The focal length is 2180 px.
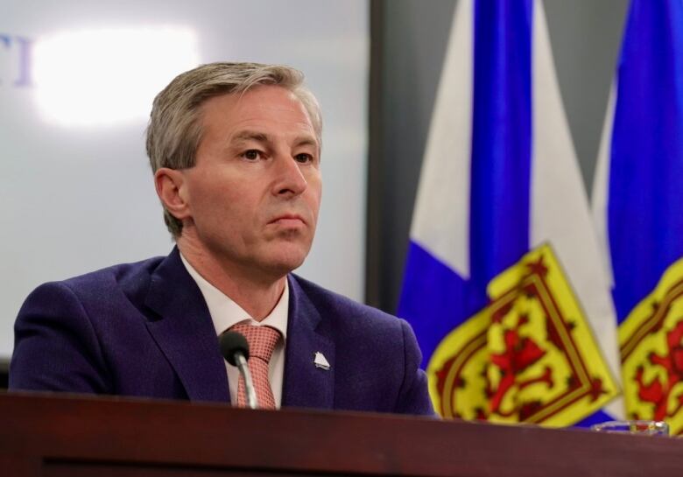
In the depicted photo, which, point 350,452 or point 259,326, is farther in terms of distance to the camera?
point 259,326

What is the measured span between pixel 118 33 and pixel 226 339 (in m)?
3.60

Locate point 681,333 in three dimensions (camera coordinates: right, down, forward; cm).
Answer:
(104, 29, 667)

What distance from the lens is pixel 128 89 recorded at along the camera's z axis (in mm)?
7026

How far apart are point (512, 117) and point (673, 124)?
54 centimetres

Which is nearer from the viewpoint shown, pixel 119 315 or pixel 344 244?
pixel 119 315

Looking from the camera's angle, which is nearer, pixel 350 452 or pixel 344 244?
pixel 350 452

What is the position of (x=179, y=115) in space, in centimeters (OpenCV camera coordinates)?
(-35, -26, 471)

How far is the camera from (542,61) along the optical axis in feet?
23.6

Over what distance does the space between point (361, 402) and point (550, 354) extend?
7.35 feet

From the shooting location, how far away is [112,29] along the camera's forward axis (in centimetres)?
706

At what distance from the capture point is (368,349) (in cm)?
485

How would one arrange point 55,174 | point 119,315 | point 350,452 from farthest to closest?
1. point 55,174
2. point 119,315
3. point 350,452

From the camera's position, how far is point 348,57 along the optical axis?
7560 mm

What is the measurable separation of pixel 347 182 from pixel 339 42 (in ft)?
1.65

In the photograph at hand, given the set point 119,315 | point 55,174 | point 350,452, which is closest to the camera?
point 350,452

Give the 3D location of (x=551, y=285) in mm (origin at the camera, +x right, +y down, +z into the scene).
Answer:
(665, 150, 6923)

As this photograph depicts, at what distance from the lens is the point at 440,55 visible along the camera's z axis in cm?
784

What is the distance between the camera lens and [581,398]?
6.78 metres

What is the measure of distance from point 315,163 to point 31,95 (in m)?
2.11

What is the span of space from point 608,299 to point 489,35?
3.41ft

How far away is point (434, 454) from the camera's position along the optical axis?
2.69 meters

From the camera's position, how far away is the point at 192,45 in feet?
23.7
